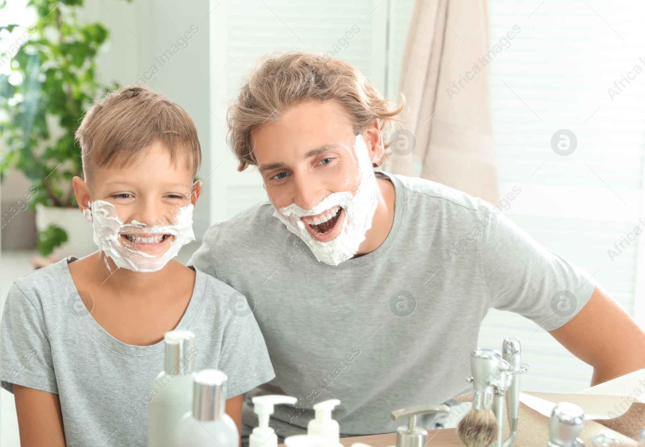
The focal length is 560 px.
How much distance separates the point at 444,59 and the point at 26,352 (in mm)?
1153

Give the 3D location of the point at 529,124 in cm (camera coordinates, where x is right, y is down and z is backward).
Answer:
(55, -26, -148)

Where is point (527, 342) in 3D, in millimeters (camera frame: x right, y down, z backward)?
(548, 318, -1498)

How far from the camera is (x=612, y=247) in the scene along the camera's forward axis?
143cm

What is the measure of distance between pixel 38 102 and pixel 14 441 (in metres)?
1.28

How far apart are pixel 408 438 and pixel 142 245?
17.4 inches

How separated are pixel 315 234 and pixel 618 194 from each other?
957mm

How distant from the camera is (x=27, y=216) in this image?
9.49 feet

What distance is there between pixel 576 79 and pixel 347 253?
3.00 feet

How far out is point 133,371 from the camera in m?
0.76

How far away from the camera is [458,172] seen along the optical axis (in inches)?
57.1

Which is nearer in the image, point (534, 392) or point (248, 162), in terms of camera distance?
point (534, 392)

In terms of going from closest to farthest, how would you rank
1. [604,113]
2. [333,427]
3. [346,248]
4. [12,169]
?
1. [333,427]
2. [346,248]
3. [604,113]
4. [12,169]

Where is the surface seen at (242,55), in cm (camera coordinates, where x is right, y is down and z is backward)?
(-23, -48, -160)

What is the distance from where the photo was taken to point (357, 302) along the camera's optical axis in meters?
0.89

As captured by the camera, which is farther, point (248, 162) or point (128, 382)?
point (248, 162)

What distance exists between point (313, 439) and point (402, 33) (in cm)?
133

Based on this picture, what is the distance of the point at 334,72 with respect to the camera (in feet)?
2.86

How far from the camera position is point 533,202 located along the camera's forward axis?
147 cm

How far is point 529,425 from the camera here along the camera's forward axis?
0.66 m

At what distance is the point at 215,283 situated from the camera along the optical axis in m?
0.84

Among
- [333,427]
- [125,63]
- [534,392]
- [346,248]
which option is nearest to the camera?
[333,427]

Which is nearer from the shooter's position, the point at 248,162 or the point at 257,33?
the point at 248,162
